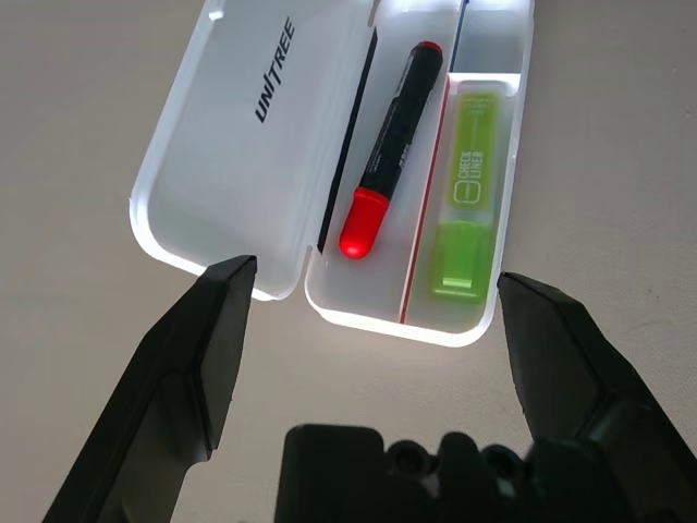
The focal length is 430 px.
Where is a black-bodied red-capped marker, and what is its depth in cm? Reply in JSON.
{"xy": [374, 193], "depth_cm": 21.1}
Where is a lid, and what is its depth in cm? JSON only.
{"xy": [233, 182], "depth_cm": 17.4}
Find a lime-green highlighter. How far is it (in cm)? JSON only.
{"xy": [463, 250], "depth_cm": 19.4}
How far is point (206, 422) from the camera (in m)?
0.087
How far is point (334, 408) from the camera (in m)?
0.199
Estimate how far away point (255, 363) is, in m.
0.218
